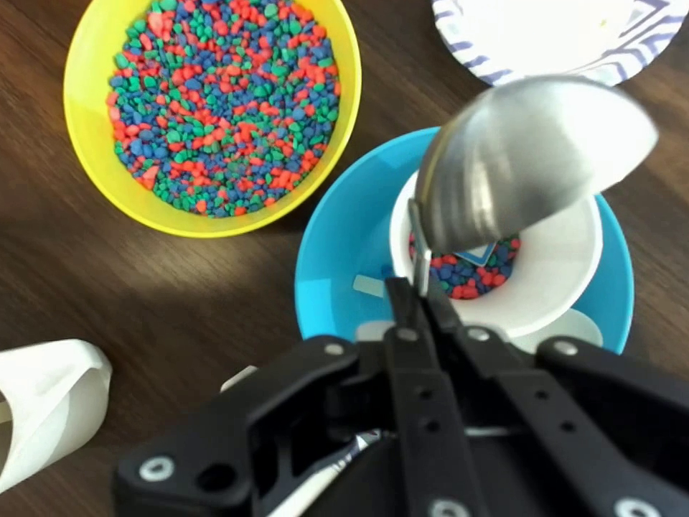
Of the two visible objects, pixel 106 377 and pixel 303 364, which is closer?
pixel 303 364

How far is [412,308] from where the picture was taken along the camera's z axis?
14.8 centimetres

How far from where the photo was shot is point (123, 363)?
36.6 cm

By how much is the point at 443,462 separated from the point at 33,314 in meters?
0.380

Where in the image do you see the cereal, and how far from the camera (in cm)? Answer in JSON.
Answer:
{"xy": [229, 107], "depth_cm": 34.2}

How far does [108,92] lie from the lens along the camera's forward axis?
1.077 ft

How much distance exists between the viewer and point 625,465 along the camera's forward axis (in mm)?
79

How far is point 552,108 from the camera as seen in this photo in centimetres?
13.0

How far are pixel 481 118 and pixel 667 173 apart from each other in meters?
0.266

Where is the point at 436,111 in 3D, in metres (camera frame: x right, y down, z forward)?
(0.061, -0.097, 0.351)

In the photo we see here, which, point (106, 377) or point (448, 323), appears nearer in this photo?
point (448, 323)

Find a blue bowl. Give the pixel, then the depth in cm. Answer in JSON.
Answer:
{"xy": [329, 237], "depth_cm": 30.7}

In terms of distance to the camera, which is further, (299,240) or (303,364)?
(299,240)

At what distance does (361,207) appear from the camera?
0.319 meters

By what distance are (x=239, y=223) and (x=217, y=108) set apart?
0.292ft

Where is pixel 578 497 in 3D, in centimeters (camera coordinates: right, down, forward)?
(3.3, 3.4, 7.5)

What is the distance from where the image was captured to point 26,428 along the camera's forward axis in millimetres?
268

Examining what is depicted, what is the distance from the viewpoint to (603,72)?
31.1cm

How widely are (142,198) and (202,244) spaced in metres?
0.060

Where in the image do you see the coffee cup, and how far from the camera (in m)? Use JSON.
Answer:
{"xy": [547, 277], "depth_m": 0.258}
